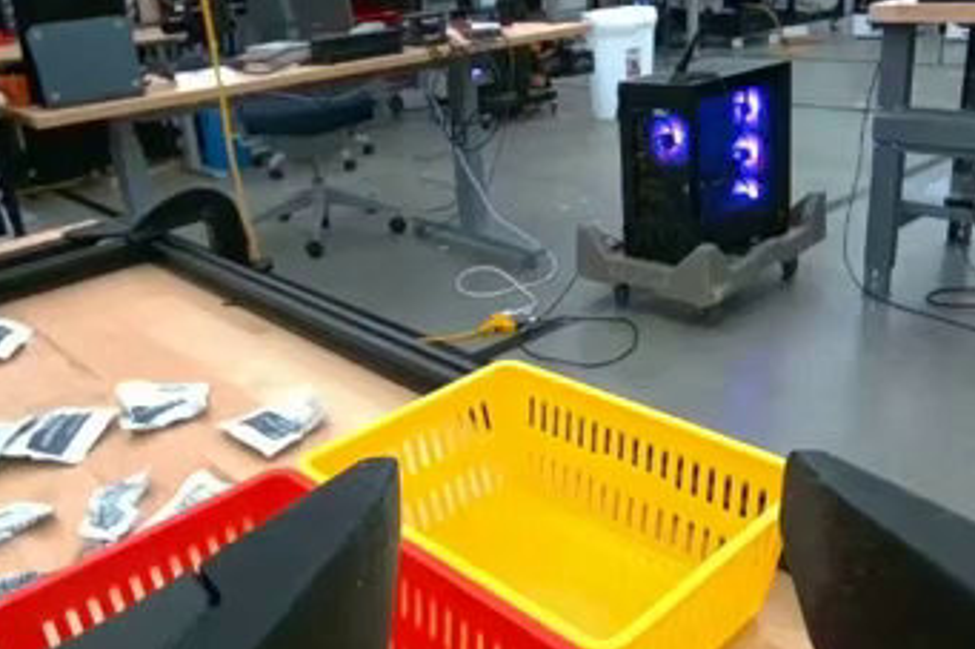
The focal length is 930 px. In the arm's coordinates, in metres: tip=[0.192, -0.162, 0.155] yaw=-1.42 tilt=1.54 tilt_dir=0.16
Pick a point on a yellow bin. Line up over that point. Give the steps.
Yellow bin: pixel (587, 501)
Where the gripper would land: below the image
Error right in the image ≈ 0.012 m
Error up in the image ≈ 0.228 m
Image right, in the arm's axes = (cos(yaw), sin(yaw)) = (cos(-1.42), sin(-1.42)) = (0.150, -0.989)
Image up, in the arm's axes = (-sin(yaw), cos(yaw)) = (0.989, 0.150)
Move = error right * image right + error up * image up = 0.012 * (0.150, -0.989) + 0.228 * (0.989, 0.150) = (0.227, 0.022) m
New position = tip + move = (0.192, -0.162) + (0.227, 0.022) = (0.419, -0.140) m
Distance to move = sqrt(0.227^2 + 0.022^2) = 0.228 m
Lined up to begin with (within 0.02 m)? 0.228 >= 0.02, so no
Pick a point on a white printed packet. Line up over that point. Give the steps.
White printed packet: pixel (15, 516)
Where the gripper would land: below the image
Error right in the image ≈ -0.246 m
Error up in the image ≈ 0.260 m
Image right, in the arm's axes = (cos(yaw), sin(yaw)) = (cos(-1.42), sin(-1.42)) = (0.150, -0.989)
Image up, in the arm's axes = (-sin(yaw), cos(yaw)) = (0.989, 0.150)
Move = error right * image right + error up * image up = -0.246 * (0.150, -0.989) + 0.260 * (0.989, 0.150) = (0.220, 0.282) m
New position = tip + move = (0.192, -0.162) + (0.220, 0.282) = (0.412, 0.120) m
Distance to move = sqrt(0.220^2 + 0.282^2) = 0.358 m
Lined up to begin with (within 0.02 m)? 0.358 >= 0.02, so no
